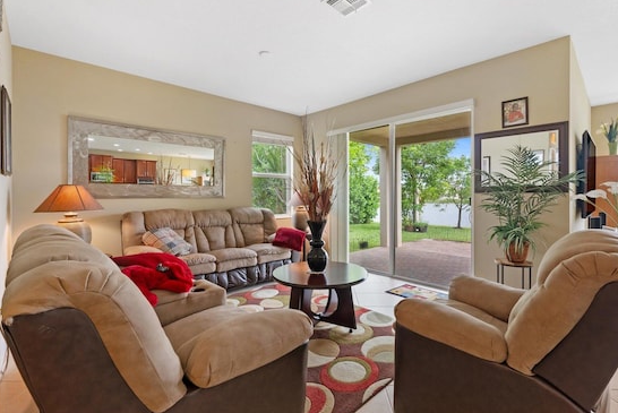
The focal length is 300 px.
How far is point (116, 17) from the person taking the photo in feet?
8.16

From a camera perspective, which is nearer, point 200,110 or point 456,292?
point 456,292

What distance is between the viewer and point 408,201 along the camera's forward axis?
4246mm

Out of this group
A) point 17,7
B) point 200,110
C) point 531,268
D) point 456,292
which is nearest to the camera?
point 456,292

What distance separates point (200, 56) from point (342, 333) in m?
3.06

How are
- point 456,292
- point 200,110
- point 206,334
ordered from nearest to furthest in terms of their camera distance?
point 206,334
point 456,292
point 200,110

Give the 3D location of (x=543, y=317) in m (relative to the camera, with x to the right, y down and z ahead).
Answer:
(0.86, 0.40, 1.09)

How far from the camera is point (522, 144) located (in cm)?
298

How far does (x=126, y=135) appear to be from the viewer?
147 inches

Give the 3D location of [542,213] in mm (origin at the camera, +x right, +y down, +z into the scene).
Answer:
(2302, 61, 2907)

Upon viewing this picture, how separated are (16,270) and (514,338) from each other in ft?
5.67

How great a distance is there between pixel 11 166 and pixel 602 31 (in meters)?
5.57

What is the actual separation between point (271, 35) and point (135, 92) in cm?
207

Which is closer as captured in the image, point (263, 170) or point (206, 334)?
point (206, 334)

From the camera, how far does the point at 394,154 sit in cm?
430

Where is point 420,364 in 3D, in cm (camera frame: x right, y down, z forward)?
(51, 72, 141)

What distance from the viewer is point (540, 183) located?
2.87 meters

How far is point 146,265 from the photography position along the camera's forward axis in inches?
80.9

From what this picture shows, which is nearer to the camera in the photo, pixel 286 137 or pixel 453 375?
pixel 453 375

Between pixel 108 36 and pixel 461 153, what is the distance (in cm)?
392

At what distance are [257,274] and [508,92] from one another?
139 inches

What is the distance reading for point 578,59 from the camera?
10.1 feet

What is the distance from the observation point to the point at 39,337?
0.78 metres
